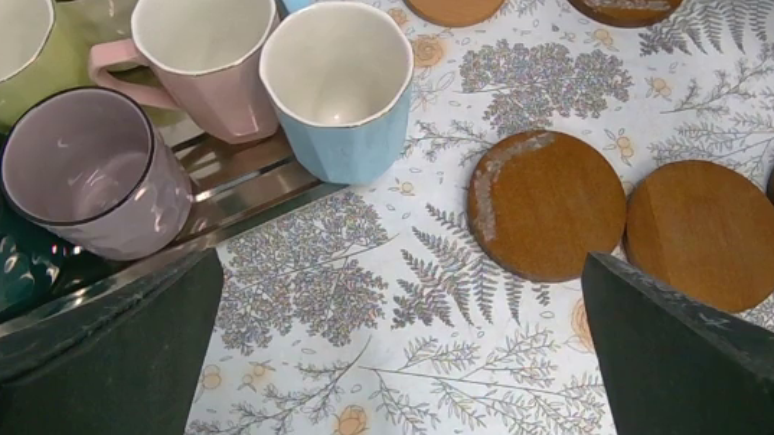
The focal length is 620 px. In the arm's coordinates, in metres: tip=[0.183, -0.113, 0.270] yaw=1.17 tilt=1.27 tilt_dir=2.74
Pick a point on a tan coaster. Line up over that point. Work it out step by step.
Tan coaster: pixel (544, 196)
Spot straight below the gripper: (402, 379)
Gap right in the picture ≈ 0.096 m
Gap up in the picture ≈ 0.121 m
Picture right, in the arm's axes = (cos(yaw), sin(yaw)) = (cos(1.17), sin(1.17)) = (0.390, 0.921)
Picture up, in the arm's axes = (-sin(yaw), cos(yaw)) = (-0.921, 0.390)
Move = gap right × picture right + gap up × picture up = 0.096 × (0.390, 0.921) + 0.121 × (-0.921, 0.390) = (-0.074, 0.136) m
Target = tip + move = (0.183, -0.113) + (-0.074, 0.136) = (0.109, 0.023) m
Distance to move = √((-0.074)² + 0.136²) = 0.155 m
Lined up already (within 0.02 m)? 0.155 ≥ 0.02, so no
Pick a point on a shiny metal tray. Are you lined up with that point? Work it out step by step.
Shiny metal tray: pixel (255, 185)
Spot straight below the gripper: (402, 379)
Gap right in the picture ≈ -0.104 m
Gap up in the picture ≈ 0.130 m
Picture right, in the arm's axes = (cos(yaw), sin(yaw)) = (cos(1.17), sin(1.17)) = (0.390, 0.921)
Picture up, in the arm's axes = (-sin(yaw), cos(yaw)) = (-0.921, 0.390)
Move = gap right × picture right + gap up × picture up = -0.104 × (0.390, 0.921) + 0.130 × (-0.921, 0.390) = (-0.160, -0.045) m
Target = tip + move = (0.183, -0.113) + (-0.160, -0.045) = (0.023, -0.158) m
Distance to move = √((-0.160)² + (-0.045)²) = 0.166 m
Lined up (within 0.02 m)? 0.166 ≥ 0.02, so no
